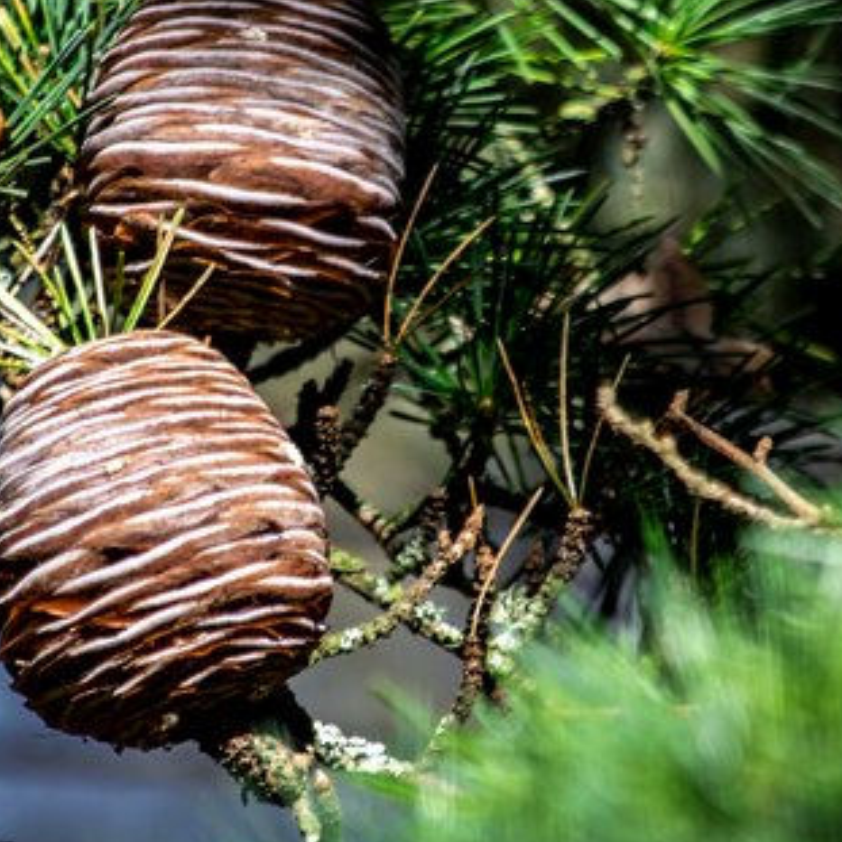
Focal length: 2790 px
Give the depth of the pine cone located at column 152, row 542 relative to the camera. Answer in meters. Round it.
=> Its depth is about 0.48 m.
